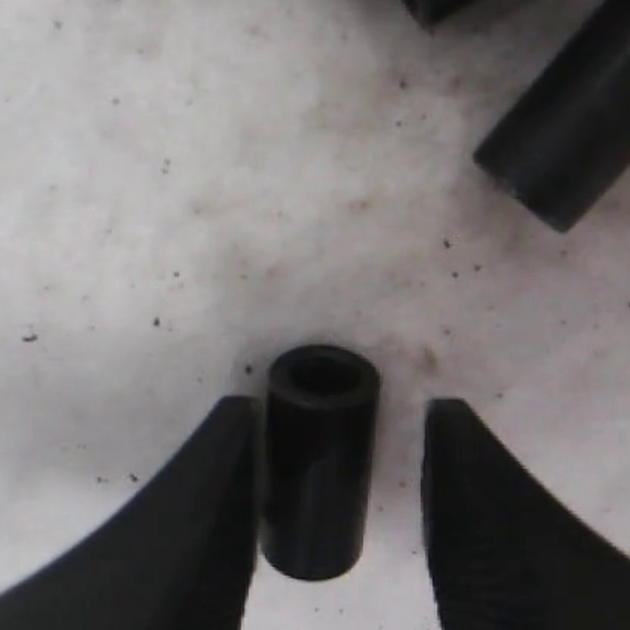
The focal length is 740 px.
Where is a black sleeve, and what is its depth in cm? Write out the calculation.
Location: (320, 460)
Edges: (303, 579), (327, 345)
Size in pixels = sqrt((327 - 303)^2 + (579 - 345)^2) = 235 px
True size ≈ 3.7 cm
Depth = focal length * true size / size in pixels = 740 * 3.7 / 235 = 11.7 cm
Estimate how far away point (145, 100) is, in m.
0.104
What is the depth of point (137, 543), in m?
0.074
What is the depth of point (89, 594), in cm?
6.5
